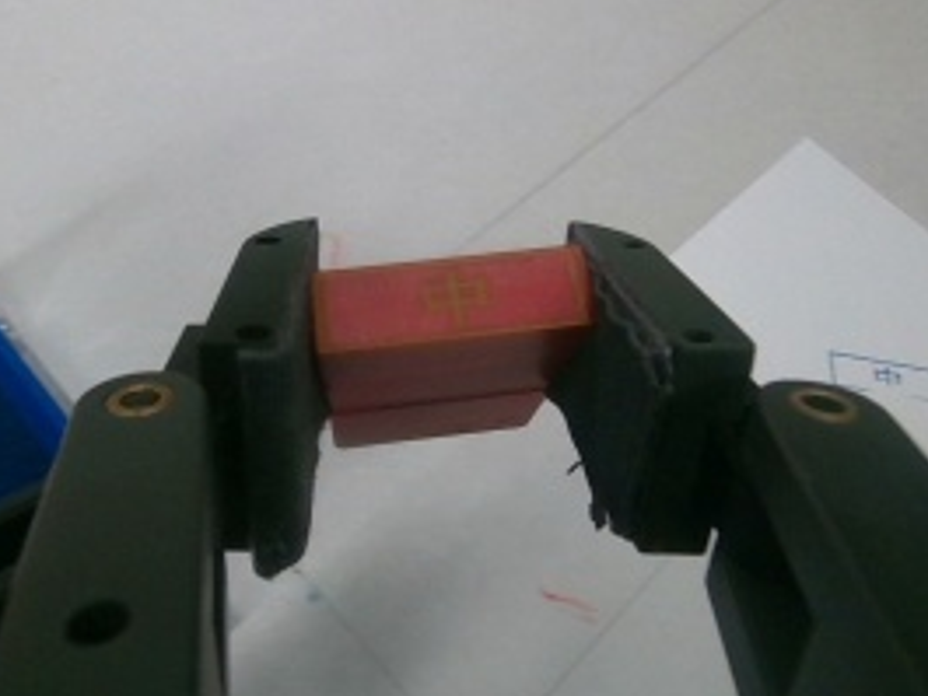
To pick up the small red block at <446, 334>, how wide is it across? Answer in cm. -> 3 centimetres
